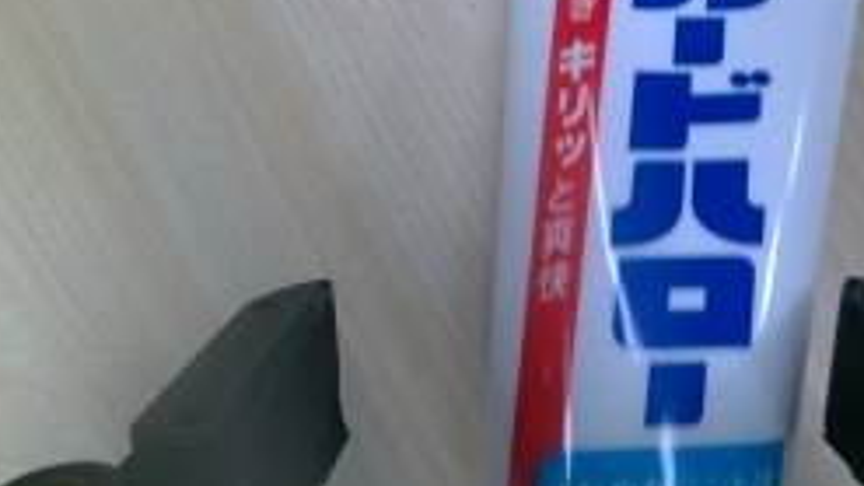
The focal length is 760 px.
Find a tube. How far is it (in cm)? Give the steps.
Pixel: (669, 253)
Endpoints: (495, 274), (813, 289)
Apparent size = sqrt((813 - 495)^2 + (289 - 274)^2) = 318 px
Physical size: about 4.1 cm
Depth = focal length * physical size / apparent size = 760 * 4.1 / 318 = 9.8 cm
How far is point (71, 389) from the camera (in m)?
0.128
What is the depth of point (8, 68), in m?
0.129
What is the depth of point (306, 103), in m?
0.128
